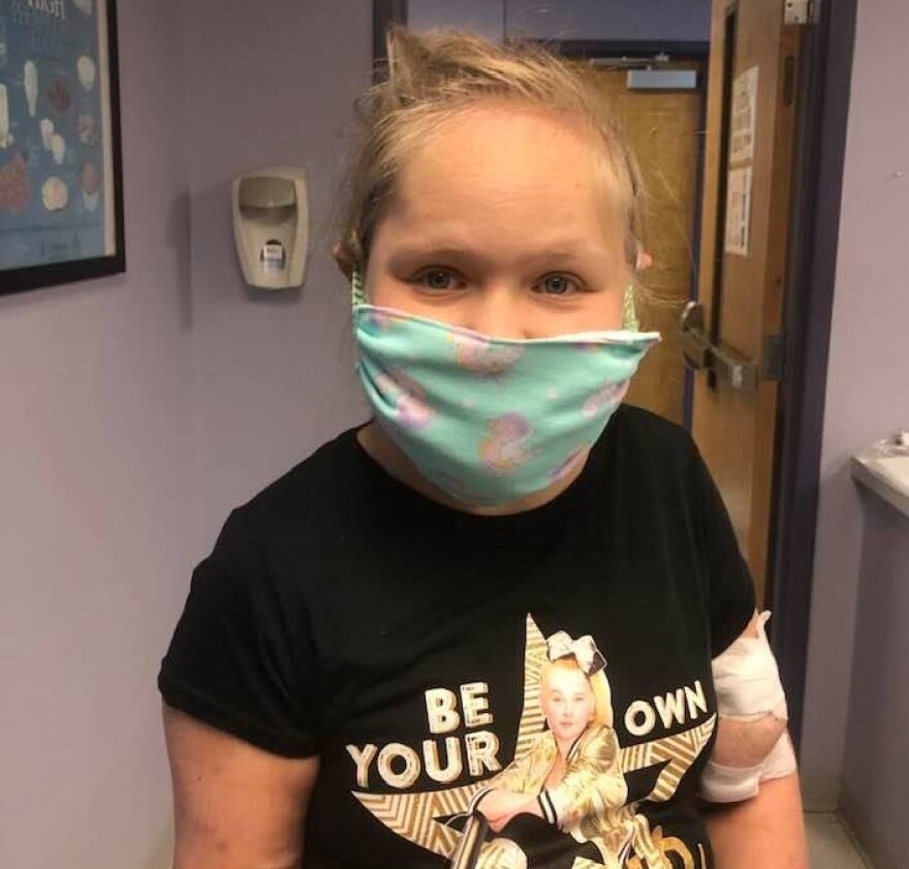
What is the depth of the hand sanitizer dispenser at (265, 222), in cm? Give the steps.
Endpoints: (270, 169), (270, 291)
Actual size ≈ 24.6 cm
Size in pixels = 291 - 169 = 122 px
Focal length ≈ 1100 px
Distance = focal length * actual size / size in pixels = 1100 * 24.6 / 122 = 221.8 cm
